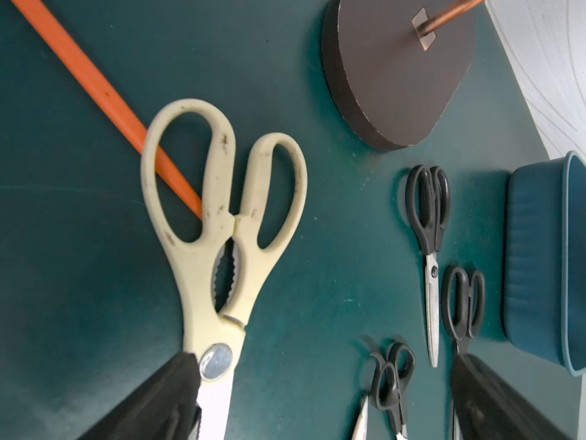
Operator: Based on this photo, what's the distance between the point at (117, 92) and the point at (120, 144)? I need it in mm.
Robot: 21 millimetres
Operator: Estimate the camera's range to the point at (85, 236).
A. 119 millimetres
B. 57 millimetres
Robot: A.
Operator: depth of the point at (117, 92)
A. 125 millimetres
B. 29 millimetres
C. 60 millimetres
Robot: A.
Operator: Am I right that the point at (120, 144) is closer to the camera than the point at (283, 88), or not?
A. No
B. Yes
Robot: B.
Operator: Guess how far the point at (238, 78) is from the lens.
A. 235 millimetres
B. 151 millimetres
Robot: B.
